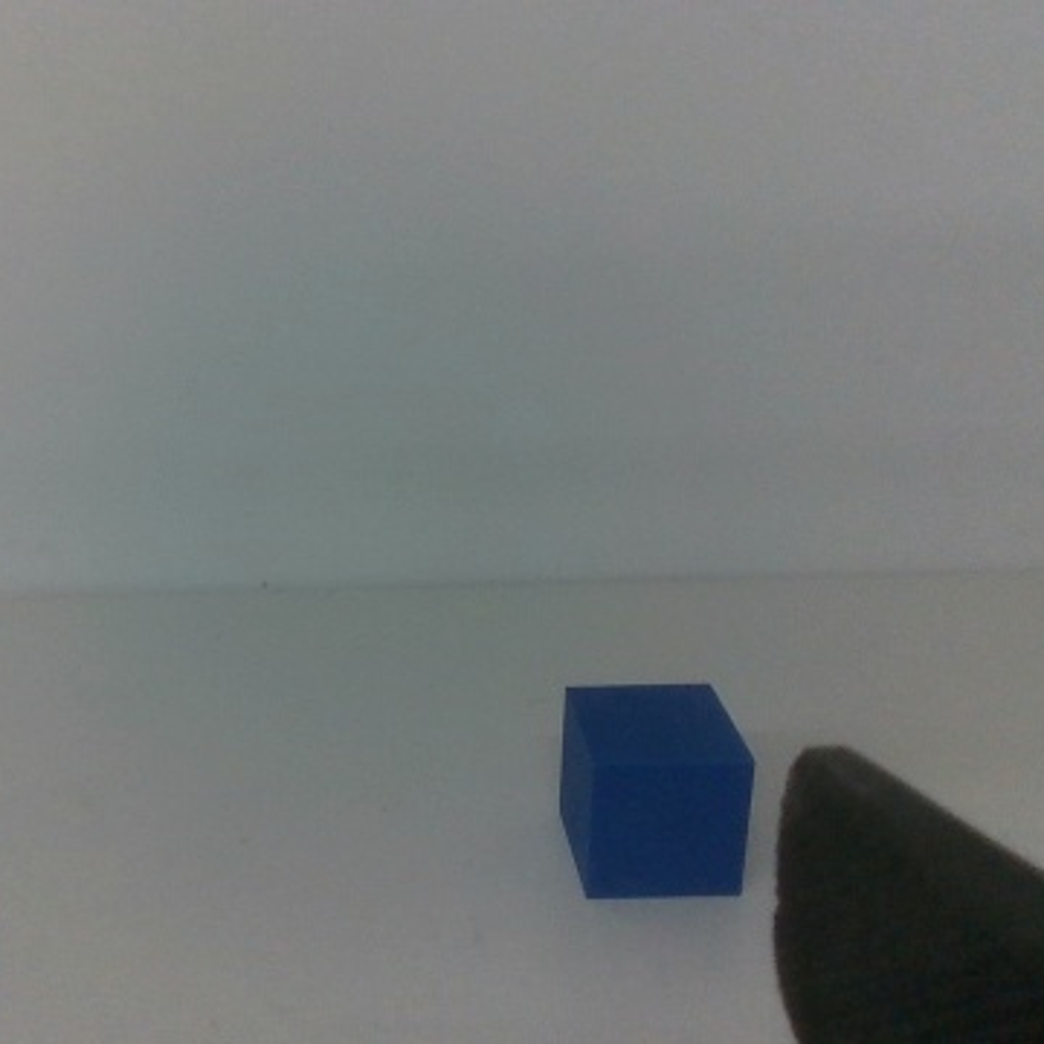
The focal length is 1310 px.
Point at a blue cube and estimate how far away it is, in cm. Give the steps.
Position in the image: (656, 752)
Opposite edges: (656, 685), (656, 894)
Apparent size = 894 - 685 = 209 px
Physical size ≈ 6.9 cm
Depth = focal length × physical size / apparent size = 1310 × 6.9 / 209 = 43.2 cm
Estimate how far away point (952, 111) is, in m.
0.575
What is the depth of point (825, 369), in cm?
61.8
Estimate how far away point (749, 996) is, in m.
0.390
